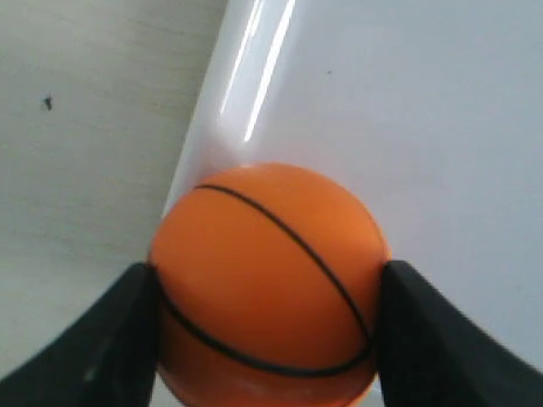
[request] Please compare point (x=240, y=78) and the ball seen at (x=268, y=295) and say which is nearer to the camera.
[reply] The ball seen at (x=268, y=295)
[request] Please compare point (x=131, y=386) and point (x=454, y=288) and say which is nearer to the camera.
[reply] Point (x=131, y=386)
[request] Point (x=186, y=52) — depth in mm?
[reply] 149 millimeters
